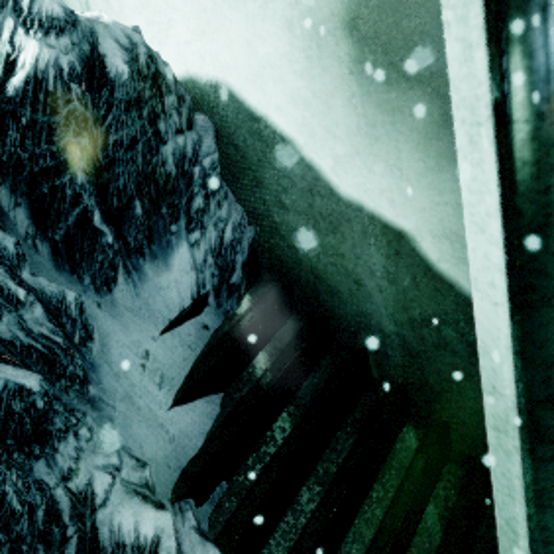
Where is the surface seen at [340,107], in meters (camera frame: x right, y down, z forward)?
(0.22, -0.63, 2.34)

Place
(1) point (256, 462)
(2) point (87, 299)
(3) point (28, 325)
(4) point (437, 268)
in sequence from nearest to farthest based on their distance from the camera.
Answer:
(3) point (28, 325), (2) point (87, 299), (1) point (256, 462), (4) point (437, 268)

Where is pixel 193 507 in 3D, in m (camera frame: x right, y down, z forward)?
(-0.28, 0.74, 2.08)

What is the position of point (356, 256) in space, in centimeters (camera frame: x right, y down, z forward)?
(30, -9, 264)

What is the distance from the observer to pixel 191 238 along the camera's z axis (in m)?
2.53

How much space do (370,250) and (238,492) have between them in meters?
1.04

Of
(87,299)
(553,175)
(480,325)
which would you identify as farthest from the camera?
(87,299)

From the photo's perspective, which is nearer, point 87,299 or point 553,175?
point 553,175

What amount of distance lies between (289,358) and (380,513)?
627 millimetres

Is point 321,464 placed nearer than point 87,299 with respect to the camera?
No

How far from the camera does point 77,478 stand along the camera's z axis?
5.58 feet

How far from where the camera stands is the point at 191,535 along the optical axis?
1932 millimetres

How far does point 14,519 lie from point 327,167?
5.41 feet

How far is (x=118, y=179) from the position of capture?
2.18m

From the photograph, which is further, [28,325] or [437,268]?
[437,268]

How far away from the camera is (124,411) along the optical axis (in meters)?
2.03

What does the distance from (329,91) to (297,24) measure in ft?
0.88

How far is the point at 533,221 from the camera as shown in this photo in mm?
818

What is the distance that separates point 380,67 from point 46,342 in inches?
56.6

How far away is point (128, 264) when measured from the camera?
2293 mm

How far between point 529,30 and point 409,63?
151cm

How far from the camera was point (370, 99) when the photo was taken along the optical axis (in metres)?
2.28

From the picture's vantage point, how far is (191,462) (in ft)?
7.09
